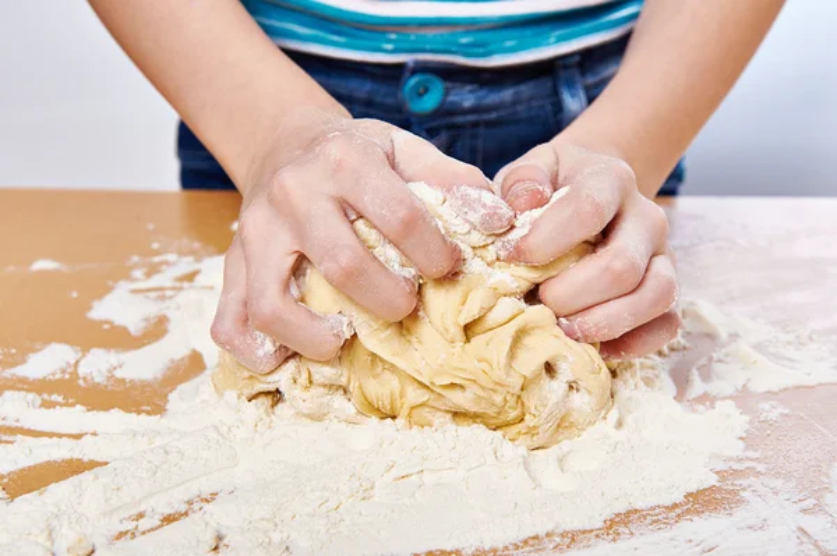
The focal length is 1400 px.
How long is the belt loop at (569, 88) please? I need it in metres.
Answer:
Roughly 0.050 metres
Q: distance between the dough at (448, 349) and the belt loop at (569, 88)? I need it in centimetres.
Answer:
Roughly 34.7 centimetres
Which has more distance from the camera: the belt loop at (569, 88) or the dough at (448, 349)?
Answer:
The belt loop
